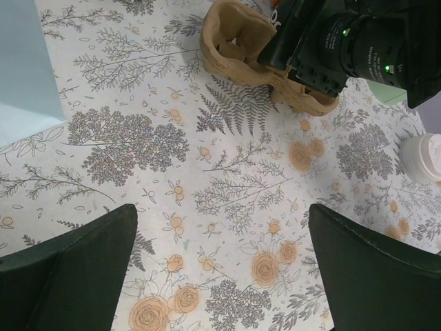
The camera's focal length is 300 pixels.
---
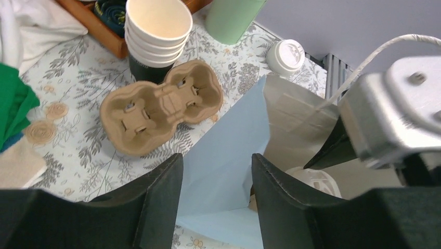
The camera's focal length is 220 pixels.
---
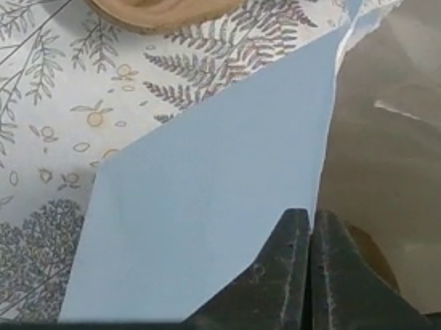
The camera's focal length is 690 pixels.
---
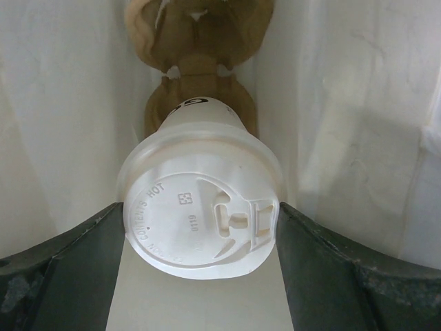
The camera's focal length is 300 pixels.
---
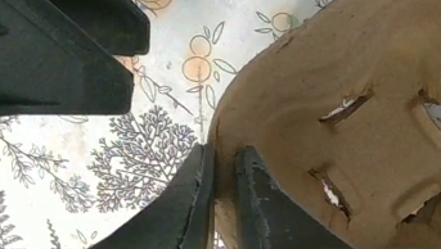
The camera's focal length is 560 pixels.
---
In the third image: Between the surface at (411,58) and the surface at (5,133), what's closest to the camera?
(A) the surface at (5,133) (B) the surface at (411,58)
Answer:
B
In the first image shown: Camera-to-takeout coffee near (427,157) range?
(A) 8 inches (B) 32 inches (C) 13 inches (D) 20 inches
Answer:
D
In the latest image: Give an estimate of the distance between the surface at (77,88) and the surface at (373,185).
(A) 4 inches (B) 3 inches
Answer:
A
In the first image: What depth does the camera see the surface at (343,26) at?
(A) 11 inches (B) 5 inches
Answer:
A
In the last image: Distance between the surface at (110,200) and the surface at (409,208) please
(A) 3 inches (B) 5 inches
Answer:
B
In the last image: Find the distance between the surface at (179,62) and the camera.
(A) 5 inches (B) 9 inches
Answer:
B
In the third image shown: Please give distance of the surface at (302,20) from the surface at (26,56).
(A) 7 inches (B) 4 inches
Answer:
A
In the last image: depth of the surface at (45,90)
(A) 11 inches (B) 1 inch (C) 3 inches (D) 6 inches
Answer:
D
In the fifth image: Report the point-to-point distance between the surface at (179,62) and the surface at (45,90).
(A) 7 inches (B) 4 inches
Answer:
B
